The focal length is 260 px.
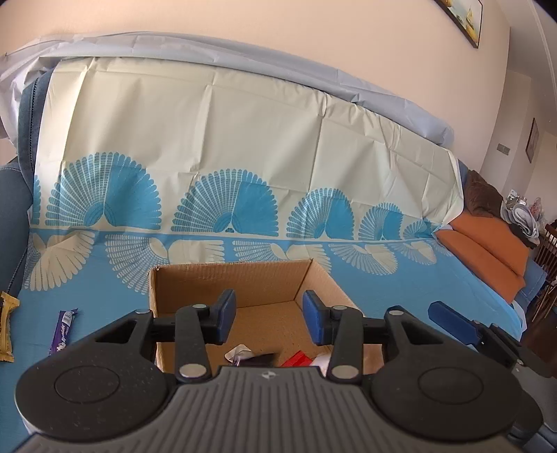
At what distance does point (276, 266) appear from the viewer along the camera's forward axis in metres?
0.426

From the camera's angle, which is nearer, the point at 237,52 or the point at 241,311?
the point at 241,311

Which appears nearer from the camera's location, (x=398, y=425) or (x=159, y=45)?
(x=398, y=425)

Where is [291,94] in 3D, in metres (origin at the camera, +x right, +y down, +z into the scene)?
(0.056, -0.365, 0.618)

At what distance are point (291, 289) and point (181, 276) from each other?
0.211 meters

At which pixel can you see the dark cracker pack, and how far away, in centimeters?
(259,359), 36.4 centimeters

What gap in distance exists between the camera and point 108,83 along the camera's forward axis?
0.413 m

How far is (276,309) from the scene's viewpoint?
0.468 meters

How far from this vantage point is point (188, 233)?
0.564m

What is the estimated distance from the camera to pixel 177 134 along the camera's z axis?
51.6cm

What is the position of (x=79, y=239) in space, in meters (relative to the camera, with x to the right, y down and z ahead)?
(-0.388, 0.015, 0.419)

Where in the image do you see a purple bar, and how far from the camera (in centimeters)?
[63,331], 28.3 centimeters

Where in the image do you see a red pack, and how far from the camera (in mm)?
(296, 359), 374 mm

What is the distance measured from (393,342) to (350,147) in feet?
2.482

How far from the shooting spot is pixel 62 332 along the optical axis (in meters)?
0.281

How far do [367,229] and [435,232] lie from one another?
1.666ft

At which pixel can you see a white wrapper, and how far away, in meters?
[238,352], 0.358 meters

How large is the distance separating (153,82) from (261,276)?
0.476 m

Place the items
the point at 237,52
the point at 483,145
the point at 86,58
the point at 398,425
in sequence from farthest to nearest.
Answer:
the point at 483,145, the point at 237,52, the point at 86,58, the point at 398,425

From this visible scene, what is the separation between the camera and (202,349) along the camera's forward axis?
0.224ft

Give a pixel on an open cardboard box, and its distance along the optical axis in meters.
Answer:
[244, 279], 0.412 meters

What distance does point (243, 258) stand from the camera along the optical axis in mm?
603

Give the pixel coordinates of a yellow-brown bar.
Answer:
(7, 326)
